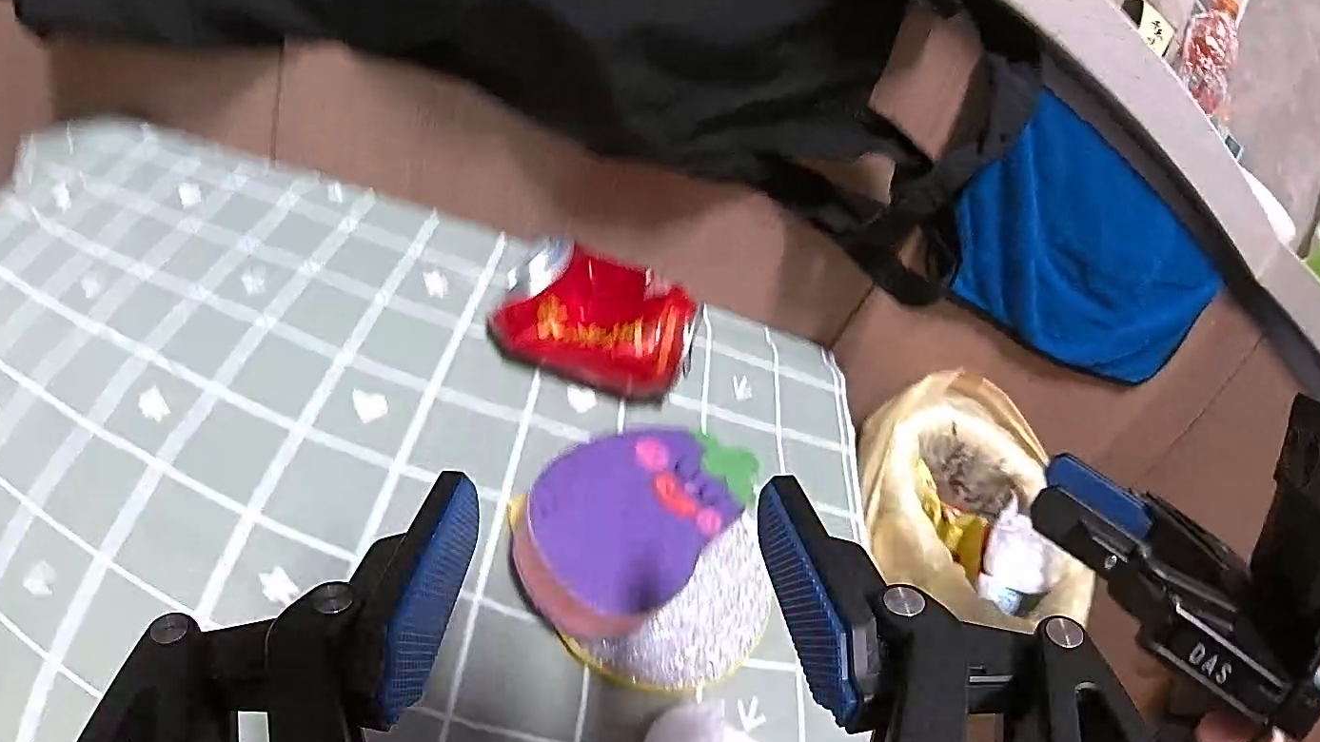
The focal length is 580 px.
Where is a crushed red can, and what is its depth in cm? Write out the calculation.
Location: (583, 316)
Endpoints: (507, 288), (688, 353)
Span in the image = √((688 - 507)² + (353 - 288)²) = 192 px
Real span ≈ 9.5 cm
Depth = focal length × real span / span in the image = 580 × 9.5 / 192 = 28.7 cm
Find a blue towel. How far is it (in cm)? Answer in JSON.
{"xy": [1075, 256], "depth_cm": 33.6}
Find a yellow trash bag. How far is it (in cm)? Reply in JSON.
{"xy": [954, 423], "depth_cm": 41.5}
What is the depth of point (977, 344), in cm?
40.2
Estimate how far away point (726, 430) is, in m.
0.323
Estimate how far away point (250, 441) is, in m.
0.210
